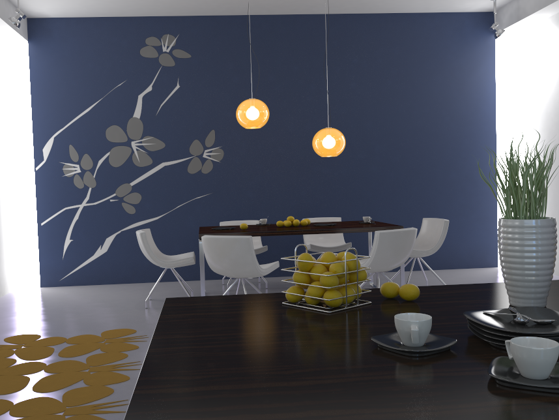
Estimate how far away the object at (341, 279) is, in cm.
171.7
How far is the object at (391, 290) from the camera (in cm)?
178.9
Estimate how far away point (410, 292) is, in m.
1.718
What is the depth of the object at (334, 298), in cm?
165.5
